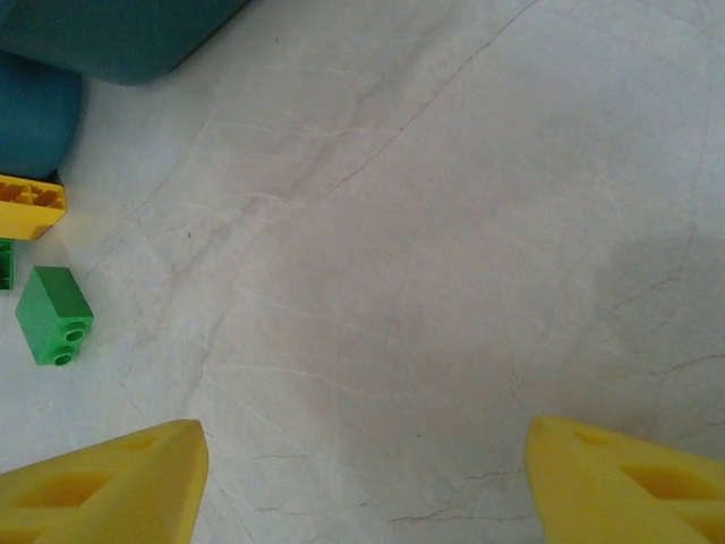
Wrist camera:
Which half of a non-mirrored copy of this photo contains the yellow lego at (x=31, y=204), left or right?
left
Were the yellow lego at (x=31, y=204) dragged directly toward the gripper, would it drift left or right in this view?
right
